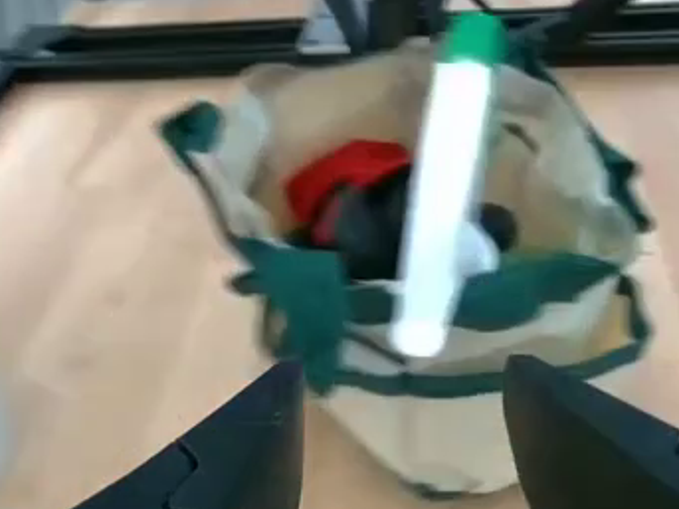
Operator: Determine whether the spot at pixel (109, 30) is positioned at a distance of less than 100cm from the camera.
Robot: Yes
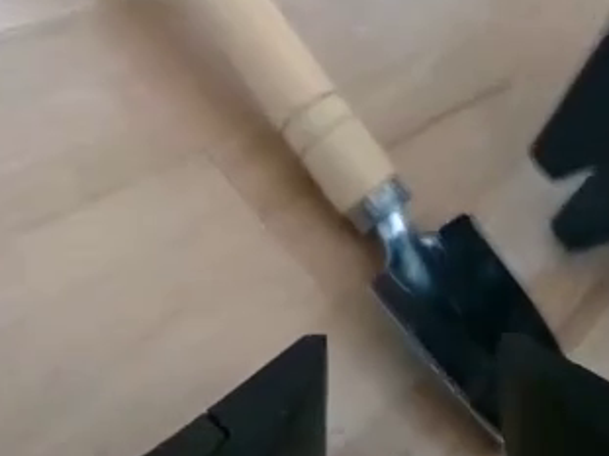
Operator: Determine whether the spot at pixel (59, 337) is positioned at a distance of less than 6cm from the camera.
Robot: No
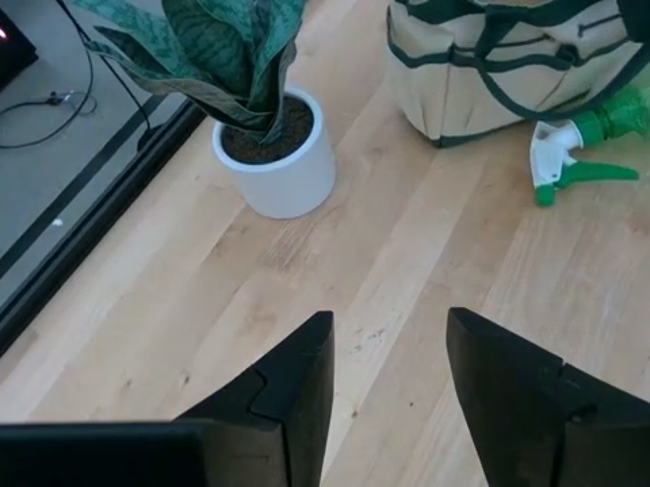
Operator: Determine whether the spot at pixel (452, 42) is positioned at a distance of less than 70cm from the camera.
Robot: Yes
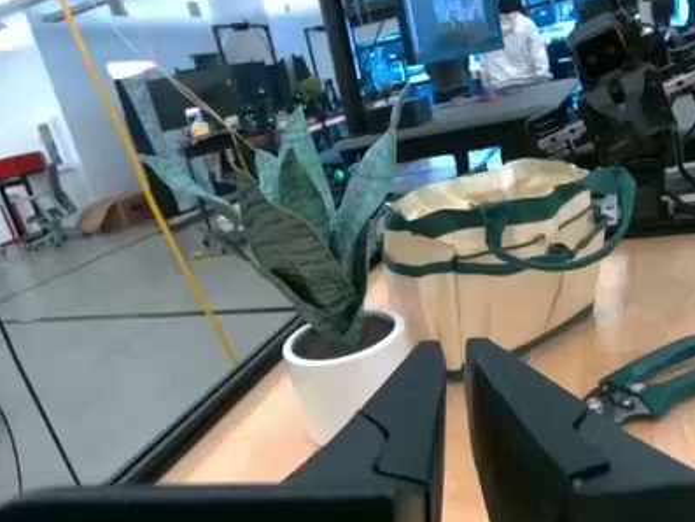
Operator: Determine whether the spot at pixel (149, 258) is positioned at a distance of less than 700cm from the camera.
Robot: Yes
